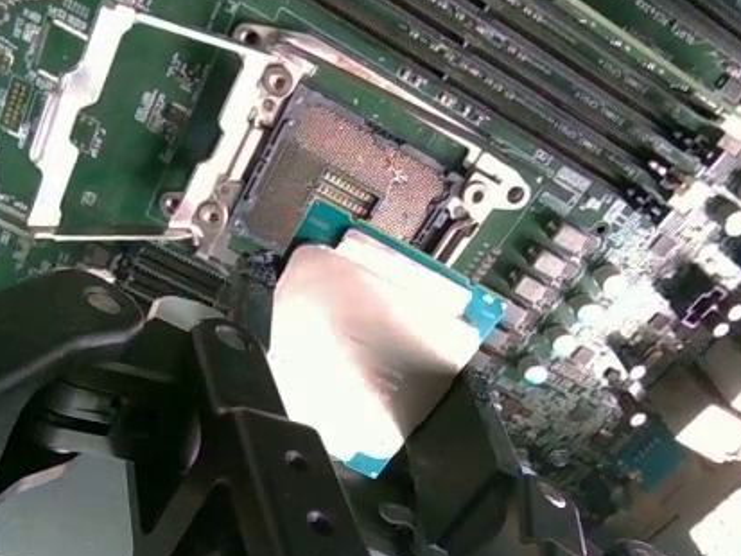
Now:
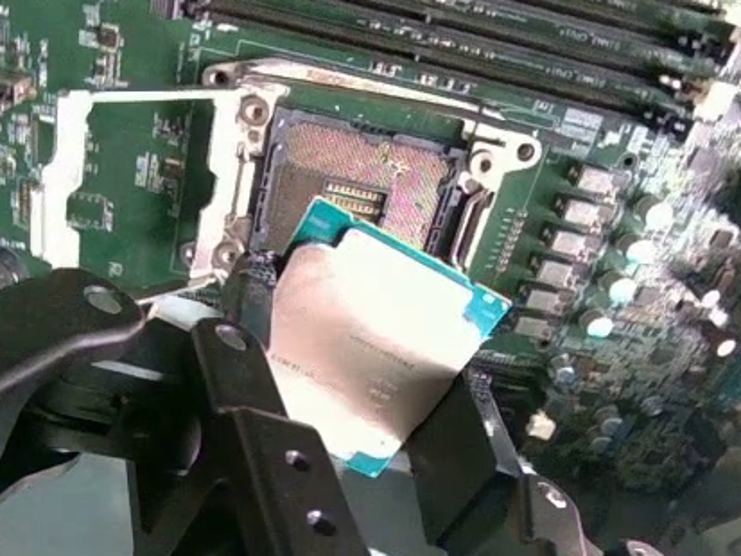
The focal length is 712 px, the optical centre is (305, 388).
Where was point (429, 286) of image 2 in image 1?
[427, 288]
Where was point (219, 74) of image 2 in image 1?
[251, 34]
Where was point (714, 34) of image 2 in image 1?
[706, 137]
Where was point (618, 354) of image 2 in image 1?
[543, 403]
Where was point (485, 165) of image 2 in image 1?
[477, 197]
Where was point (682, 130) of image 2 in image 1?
[657, 214]
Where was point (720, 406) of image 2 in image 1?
[616, 471]
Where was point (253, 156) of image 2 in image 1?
[263, 125]
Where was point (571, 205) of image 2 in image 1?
[543, 255]
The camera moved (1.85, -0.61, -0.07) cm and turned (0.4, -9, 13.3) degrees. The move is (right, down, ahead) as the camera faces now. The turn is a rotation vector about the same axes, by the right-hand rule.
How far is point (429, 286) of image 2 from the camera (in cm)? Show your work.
Match in image 1: (427, 288)
Lens distortion: small
Corrected for the turn = (427, 288) rotated by (-0.4, 9, -13.3) degrees = (518, 250)
Disparity in x = 518 - 429 = 89 px
Pixels from centre = 518 - 305 = 213 px
Depth = (focal length * move right - pixels from centre * move ahead) / disparity = (712 * 1.85 - 213 * (-0.07)) / 89 = (1317.2 - (-14.91)) / 89 = 1332.11 / 89 = 15.0 cm
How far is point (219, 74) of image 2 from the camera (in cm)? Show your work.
Match in image 1: (251, 34)
Lens distortion: small
Corrected for the turn = (251, 34) rotated by (-0.4, 9, -13.3) degrees = (283, 52)
Disparity in x = 283 - 219 = 64 px
Pixels from centre = 283 - 305 = -22 px
Depth = (focal length * move right - pixels from centre * move ahead) / disparity = (712 * 1.85 - (-22) * (-0.07)) / 64 = (1317.2 - 1.54) / 64 = 1315.66 / 64 = 20.6 cm
